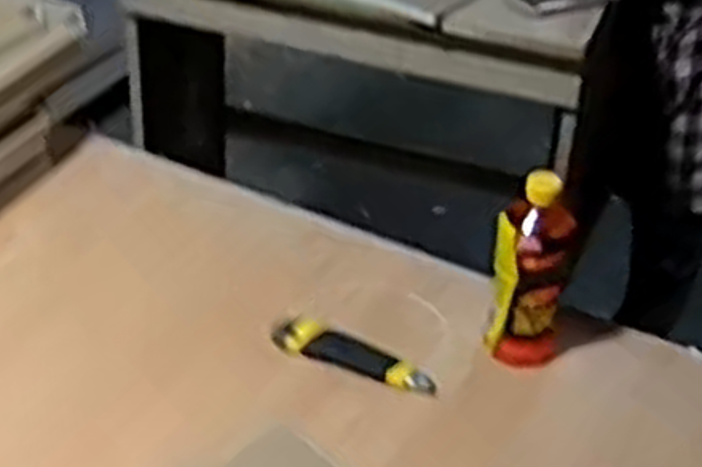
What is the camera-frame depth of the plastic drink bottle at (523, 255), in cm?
111.8
